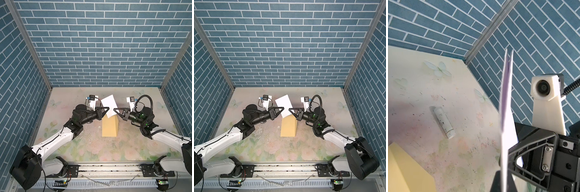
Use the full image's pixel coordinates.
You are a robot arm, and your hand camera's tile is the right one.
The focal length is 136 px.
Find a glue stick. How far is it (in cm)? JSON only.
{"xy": [443, 122], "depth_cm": 41.4}
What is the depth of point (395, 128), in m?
0.327
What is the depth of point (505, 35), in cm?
73.1
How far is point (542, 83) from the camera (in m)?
0.192
